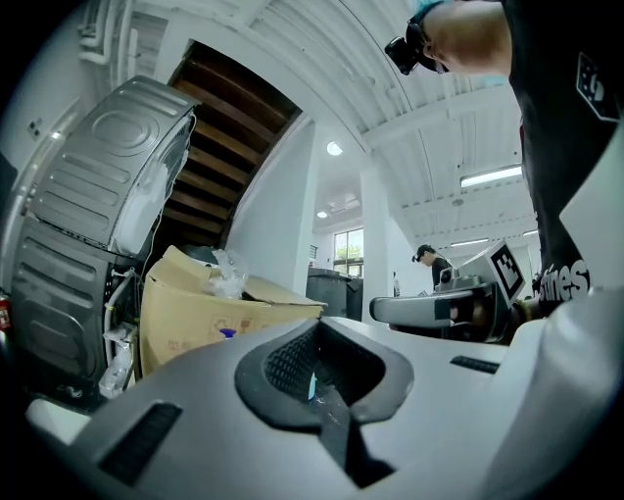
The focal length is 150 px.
| further back: the spot at pixel (386, 158) or the spot at pixel (208, 154) | The spot at pixel (386, 158) |
| the spot at pixel (258, 261) camera depth | 1.16 meters |
| the spot at pixel (203, 278) z-depth | 0.69 meters |
| d(the spot at pixel (386, 158), the spot at pixel (183, 309)) | 2.44 meters |
| camera range to the spot at pixel (318, 231) | 4.90 meters |
